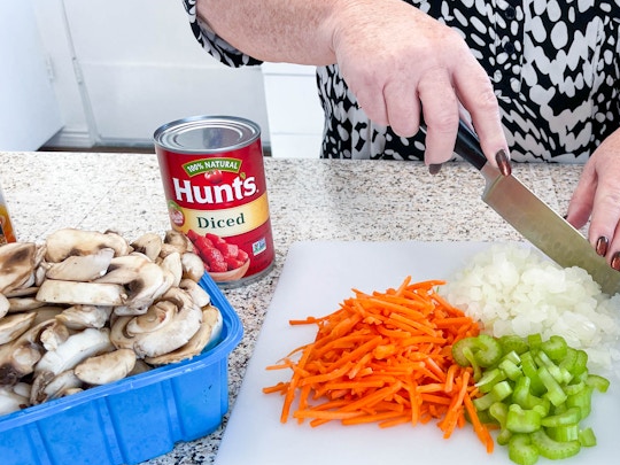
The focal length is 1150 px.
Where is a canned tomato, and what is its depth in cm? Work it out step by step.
Position in the image: (218, 193)
Edge pixels: (193, 117), (247, 281)
Size in pixels = √((247 − 193)² + (281 − 117)²) = 173 px
Physical size ≈ 11.5 cm
Depth = focal length × physical size ÷ size in pixels = 1150 × 11.5 ÷ 173 = 76.4 cm
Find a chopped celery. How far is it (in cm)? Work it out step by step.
Position in the image: (533, 394)
Edge pixels: (464, 339), (595, 444)
Size in pixels = √((595 − 464)² + (444 − 339)²) = 168 px
Physical size ≈ 10.0 cm
Depth = focal length × physical size ÷ size in pixels = 1150 × 10.0 ÷ 168 = 68.5 cm
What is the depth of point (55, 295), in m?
0.610
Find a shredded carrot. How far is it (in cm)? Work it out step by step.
Position in the image: (384, 364)
Edge pixels: (269, 369), (471, 369)
Size in pixels = 471 − 269 = 202 px
Physical size ≈ 12.4 cm
Depth = focal length × physical size ÷ size in pixels = 1150 × 12.4 ÷ 202 = 70.6 cm
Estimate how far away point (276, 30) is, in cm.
82.1
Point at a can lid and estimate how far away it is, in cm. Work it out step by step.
Position in the image: (206, 134)
Edge pixels: (153, 137), (260, 131)
Size in pixels = √((260 − 153)² + (137 − 131)²) = 107 px
Physical size ≈ 7.3 cm
Depth = focal length × physical size ÷ size in pixels = 1150 × 7.3 ÷ 107 = 78.5 cm
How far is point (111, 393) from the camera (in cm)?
62.0
